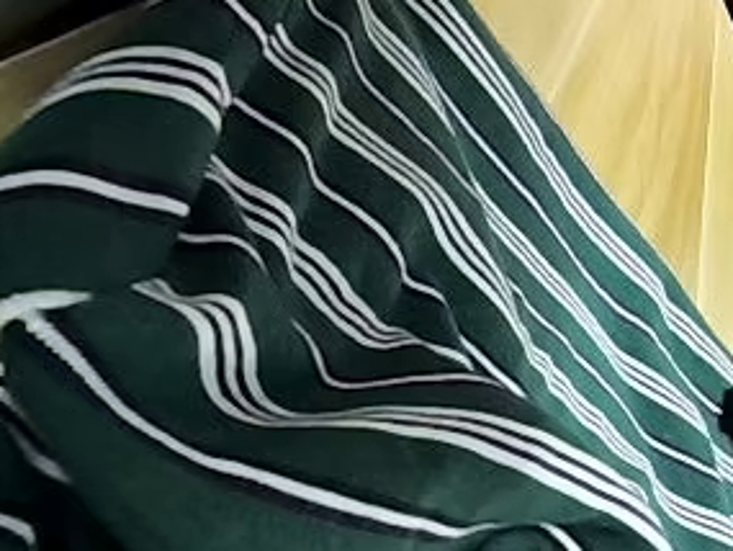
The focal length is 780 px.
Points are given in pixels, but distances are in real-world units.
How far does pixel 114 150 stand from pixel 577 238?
18.8 cm

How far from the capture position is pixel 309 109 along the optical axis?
152 millimetres

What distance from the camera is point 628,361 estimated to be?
0.830ft

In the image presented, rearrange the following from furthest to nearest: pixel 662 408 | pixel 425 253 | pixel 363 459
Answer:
1. pixel 662 408
2. pixel 425 253
3. pixel 363 459

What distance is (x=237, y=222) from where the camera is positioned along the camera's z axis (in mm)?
120

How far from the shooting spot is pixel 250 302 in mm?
111

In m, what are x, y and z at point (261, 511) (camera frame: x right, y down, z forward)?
(-0.013, 0.028, 0.092)

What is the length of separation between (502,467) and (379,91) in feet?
0.324

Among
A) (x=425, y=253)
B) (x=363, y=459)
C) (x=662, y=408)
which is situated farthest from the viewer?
(x=662, y=408)

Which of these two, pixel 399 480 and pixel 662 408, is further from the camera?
pixel 662 408

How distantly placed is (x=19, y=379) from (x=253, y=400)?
0.029m

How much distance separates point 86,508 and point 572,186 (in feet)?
0.662

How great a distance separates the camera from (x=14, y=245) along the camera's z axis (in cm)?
8.9

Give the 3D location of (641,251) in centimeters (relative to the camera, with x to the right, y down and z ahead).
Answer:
(9.9, -0.8, 28.6)

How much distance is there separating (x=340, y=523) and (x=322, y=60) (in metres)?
0.100

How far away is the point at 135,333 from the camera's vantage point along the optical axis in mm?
93

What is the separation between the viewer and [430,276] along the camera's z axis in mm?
163

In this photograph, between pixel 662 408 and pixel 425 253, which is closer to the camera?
pixel 425 253

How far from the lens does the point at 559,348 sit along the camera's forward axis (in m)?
0.218

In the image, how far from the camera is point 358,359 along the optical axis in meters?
0.125

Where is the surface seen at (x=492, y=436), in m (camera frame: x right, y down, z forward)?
(0.018, 0.024, 0.113)
